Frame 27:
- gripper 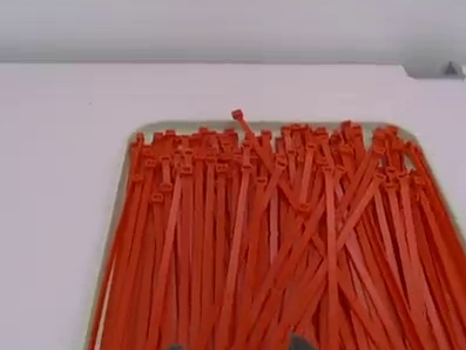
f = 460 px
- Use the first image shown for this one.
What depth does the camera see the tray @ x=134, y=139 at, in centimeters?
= 41.5
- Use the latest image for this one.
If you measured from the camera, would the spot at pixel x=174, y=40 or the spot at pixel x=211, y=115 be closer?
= spot at pixel x=211, y=115
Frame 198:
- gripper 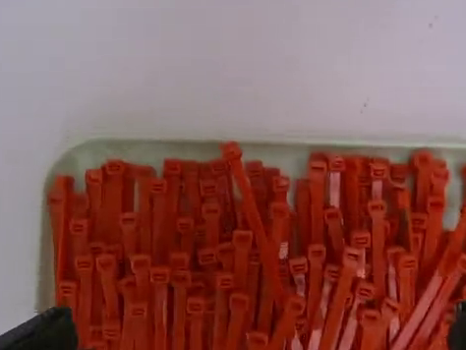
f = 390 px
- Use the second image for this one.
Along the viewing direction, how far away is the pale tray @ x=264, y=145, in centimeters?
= 20.7
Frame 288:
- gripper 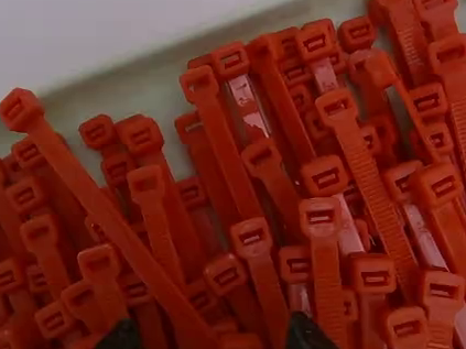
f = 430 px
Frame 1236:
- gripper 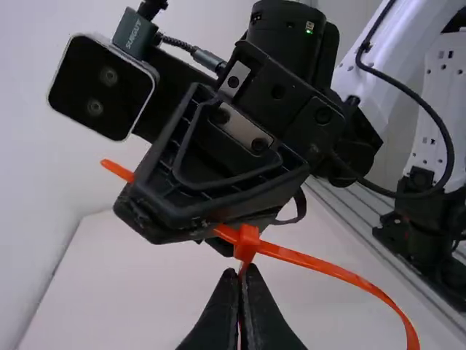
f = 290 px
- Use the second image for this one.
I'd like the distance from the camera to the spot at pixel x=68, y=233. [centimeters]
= 20.3
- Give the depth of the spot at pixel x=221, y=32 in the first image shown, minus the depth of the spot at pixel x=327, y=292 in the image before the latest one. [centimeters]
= 44.1
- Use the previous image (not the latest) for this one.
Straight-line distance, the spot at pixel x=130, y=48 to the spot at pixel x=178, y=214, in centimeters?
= 5.8
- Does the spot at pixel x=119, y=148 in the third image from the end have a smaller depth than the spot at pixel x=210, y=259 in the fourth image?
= yes
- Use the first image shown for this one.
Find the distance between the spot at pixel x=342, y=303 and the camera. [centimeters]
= 28.8
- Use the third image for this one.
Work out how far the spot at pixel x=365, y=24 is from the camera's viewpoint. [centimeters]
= 12.2
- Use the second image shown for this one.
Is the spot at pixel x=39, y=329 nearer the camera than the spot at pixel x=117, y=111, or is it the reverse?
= spot at pixel x=39, y=329
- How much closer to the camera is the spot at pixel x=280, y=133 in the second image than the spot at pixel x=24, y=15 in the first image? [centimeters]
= 30.4
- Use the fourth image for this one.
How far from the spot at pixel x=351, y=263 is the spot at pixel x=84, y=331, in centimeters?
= 50.4
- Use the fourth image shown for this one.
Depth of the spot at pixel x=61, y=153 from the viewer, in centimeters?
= 80.2
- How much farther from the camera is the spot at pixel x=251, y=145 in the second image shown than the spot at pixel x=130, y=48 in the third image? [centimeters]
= 7.4
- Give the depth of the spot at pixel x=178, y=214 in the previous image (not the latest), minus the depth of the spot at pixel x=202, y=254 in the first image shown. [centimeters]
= -20.2
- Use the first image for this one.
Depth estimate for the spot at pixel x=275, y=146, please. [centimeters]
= 41.8
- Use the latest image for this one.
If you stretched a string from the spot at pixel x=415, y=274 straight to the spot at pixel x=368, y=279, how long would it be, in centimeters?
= 7.4
